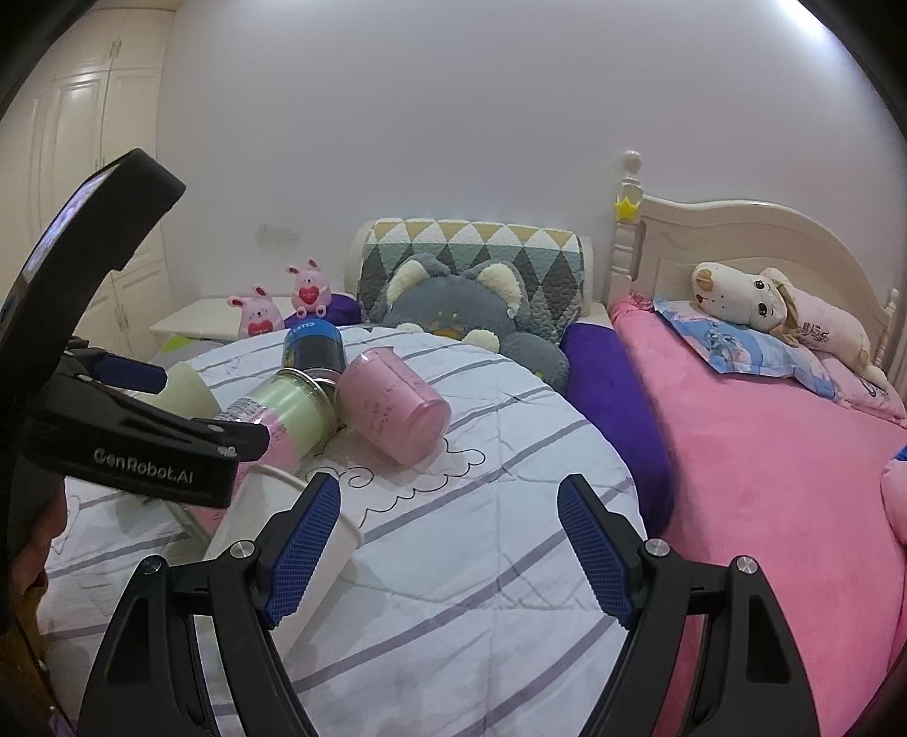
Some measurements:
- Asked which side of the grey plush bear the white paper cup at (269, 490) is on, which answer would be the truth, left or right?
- Left
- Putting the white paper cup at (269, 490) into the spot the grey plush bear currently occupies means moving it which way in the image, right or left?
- Right
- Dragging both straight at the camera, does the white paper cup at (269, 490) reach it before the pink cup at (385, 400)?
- Yes
